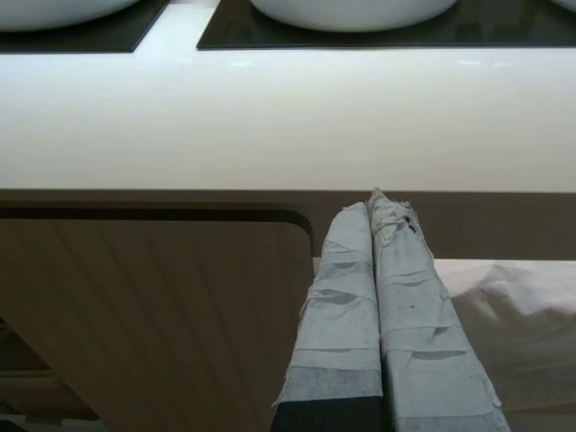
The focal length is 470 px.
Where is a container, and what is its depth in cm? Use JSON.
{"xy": [350, 4], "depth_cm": 54.9}
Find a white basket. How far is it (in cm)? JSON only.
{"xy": [57, 429], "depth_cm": 95.2}
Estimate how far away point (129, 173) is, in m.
0.404
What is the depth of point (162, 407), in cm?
76.5
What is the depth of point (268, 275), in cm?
46.9
